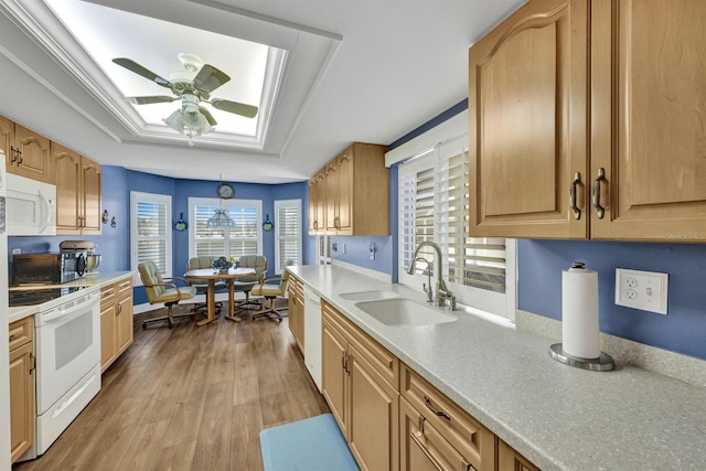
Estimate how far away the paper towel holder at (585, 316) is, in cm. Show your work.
Edge pixels: (575, 261), (596, 371)
Actual span ≈ 36.2 cm
Apparent span = √((596 - 575)² + (371 - 261)²) = 112 px
Focal length ≈ 280 px
Distance = focal length × actual span / apparent span = 280 × 36.2 / 112 = 90.5 cm
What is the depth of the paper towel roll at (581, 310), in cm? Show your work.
Edge pixels: (577, 262), (581, 358)
Actual span ≈ 31.2 cm
Apparent span = √((581 - 577)² + (358 - 262)²) = 96 px
Distance = focal length × actual span / apparent span = 280 × 31.2 / 96 = 91.0 cm
